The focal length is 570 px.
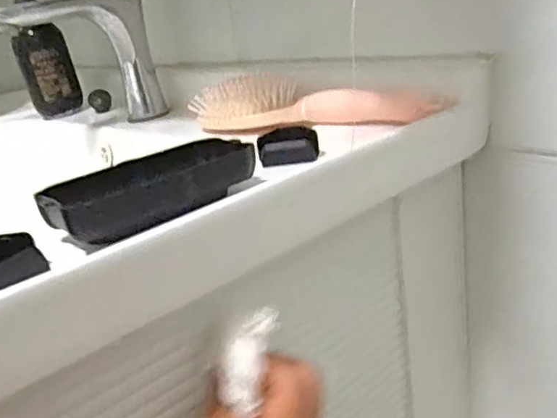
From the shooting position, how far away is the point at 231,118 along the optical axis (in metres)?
0.487

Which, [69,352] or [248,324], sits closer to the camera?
[69,352]

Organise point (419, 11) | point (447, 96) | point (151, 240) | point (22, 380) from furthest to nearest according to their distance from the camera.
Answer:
point (419, 11)
point (447, 96)
point (151, 240)
point (22, 380)

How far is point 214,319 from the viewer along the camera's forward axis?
12.17 inches

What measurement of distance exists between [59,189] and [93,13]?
1.200 ft

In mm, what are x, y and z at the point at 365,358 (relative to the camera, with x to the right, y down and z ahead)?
(67, 116, 444)

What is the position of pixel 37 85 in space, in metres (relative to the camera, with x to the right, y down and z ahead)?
(-0.312, -0.159, 0.743)

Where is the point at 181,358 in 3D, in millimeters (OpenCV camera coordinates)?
(-51, 79, 304)

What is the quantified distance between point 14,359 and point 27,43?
0.609 m

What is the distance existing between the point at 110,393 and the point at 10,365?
0.075 m

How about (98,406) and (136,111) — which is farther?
(136,111)

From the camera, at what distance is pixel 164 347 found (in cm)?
29.6

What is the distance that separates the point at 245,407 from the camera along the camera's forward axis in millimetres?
292

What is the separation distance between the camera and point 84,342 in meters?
0.236

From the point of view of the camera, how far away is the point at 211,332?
1.018 feet

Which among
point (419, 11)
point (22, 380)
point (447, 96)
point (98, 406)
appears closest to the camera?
point (22, 380)

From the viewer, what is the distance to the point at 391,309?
434 millimetres

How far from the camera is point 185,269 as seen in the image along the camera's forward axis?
0.865 ft

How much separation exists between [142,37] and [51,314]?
0.487 m

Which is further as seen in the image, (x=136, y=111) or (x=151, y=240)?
(x=136, y=111)

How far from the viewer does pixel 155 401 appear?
11.75 inches

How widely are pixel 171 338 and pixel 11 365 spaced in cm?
9.4

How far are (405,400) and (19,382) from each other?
332 mm
